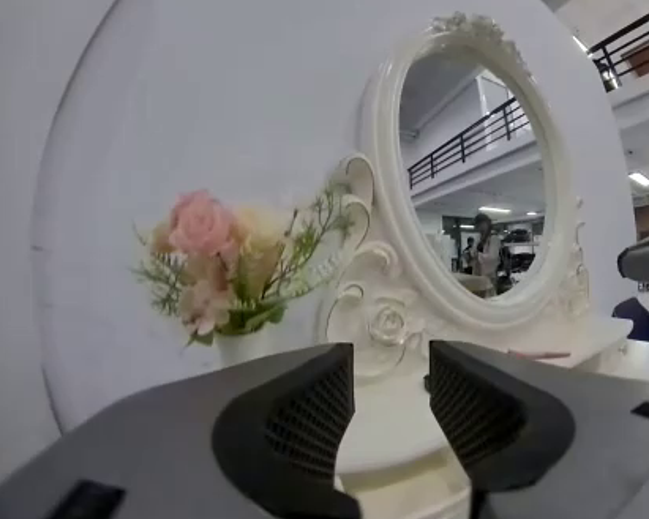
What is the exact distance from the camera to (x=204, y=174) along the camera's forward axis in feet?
1.087

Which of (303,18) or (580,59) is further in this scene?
(580,59)

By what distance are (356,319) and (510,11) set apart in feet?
3.353

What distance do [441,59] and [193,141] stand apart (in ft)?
1.659

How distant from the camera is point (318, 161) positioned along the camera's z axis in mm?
342

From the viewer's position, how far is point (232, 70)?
0.324m

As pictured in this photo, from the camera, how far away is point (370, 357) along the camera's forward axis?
1.086ft

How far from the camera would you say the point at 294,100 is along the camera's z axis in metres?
0.335

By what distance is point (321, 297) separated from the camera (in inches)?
12.86

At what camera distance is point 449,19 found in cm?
30.1

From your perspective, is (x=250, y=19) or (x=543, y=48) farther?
(x=543, y=48)

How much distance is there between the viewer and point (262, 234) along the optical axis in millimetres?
179

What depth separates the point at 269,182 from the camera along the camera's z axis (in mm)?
340

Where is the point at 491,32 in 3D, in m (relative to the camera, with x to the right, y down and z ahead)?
(0.356, -0.529, 0.305)

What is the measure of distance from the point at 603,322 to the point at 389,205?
65.2cm

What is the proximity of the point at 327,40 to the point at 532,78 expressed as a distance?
524 millimetres

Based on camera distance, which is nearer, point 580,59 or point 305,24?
point 305,24

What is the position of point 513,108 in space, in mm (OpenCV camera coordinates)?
(481, -397, 412)

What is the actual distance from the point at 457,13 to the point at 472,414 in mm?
666

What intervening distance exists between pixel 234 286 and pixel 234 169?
21.4 cm

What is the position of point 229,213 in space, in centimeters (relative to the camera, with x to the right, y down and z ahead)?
(-6.7, -3.0, 16.6)
